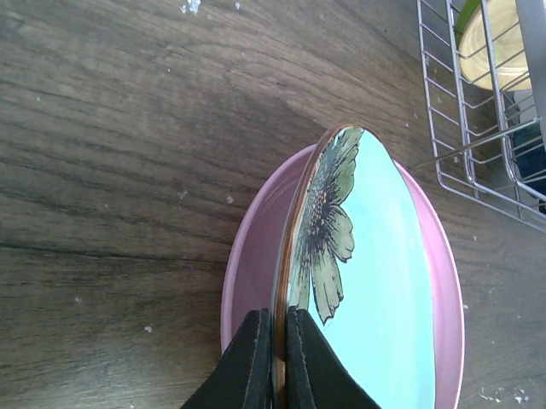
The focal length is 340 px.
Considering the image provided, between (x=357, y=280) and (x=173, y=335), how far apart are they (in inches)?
3.64

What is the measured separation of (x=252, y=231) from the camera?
0.534 feet

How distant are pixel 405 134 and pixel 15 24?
0.277 m

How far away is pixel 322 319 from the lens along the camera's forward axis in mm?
143

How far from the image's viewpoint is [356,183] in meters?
0.171

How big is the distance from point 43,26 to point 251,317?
0.486 feet

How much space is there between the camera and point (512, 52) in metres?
0.350

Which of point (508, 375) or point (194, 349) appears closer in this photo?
point (194, 349)

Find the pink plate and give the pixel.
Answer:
(255, 264)

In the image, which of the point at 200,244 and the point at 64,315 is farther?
the point at 200,244

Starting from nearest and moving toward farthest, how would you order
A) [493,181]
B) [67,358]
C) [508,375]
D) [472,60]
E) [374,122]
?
[67,358] < [374,122] < [508,375] < [472,60] < [493,181]

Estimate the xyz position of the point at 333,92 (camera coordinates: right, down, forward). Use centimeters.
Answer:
(4.2, -8.5, 24.8)

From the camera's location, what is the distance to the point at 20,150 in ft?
0.412

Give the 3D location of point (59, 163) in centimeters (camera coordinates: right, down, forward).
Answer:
(-8.7, -1.8, 13.3)

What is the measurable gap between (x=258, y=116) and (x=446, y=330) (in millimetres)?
190

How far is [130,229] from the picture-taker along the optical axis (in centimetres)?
14.4

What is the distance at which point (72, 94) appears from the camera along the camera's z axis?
140mm

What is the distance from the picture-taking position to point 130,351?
13.5cm
